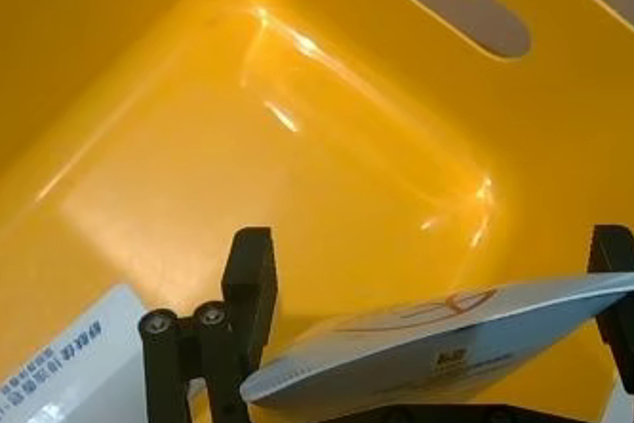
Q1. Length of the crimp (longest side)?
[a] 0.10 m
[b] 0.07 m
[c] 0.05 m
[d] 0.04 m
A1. [b] 0.07 m

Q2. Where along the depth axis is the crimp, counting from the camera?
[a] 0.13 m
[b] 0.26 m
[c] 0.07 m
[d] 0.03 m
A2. [a] 0.13 m

